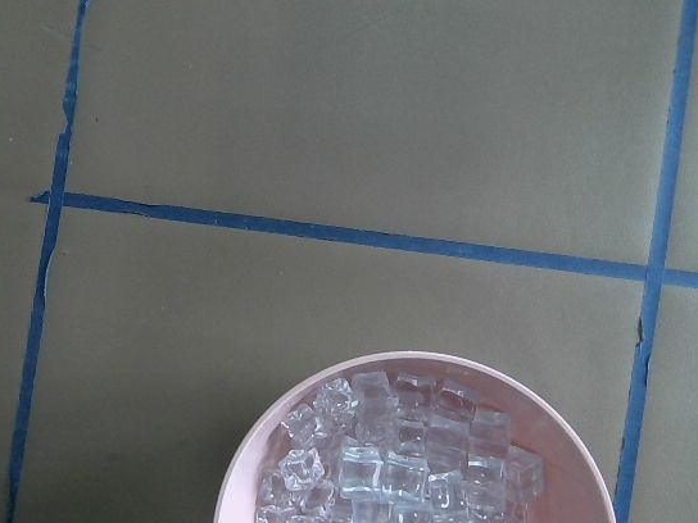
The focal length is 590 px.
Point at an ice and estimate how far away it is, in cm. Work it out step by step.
Position in the image: (302, 469)
Endpoints: (294, 449), (309, 489)
Apparent size = sqrt((309 - 294)**2 + (489 - 449)**2) = 43 px
Real size ~ 2.4 cm
Depth = focal length * real size / apparent size = 590 * 2.4 / 43 = 32.9 cm
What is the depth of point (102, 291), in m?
0.41
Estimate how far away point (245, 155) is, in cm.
40.5
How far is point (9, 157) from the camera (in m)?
0.42
